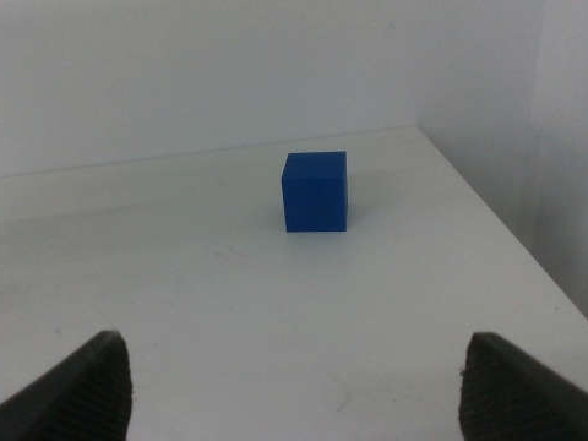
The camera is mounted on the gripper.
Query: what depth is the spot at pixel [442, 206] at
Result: 47.6 cm
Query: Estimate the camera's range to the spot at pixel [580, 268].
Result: 60.4 cm
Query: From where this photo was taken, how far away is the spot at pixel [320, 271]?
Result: 40.8 cm
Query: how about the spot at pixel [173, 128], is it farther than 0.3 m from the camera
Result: yes
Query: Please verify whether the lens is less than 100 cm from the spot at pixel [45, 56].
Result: yes
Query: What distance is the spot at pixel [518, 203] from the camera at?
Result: 71.9 cm
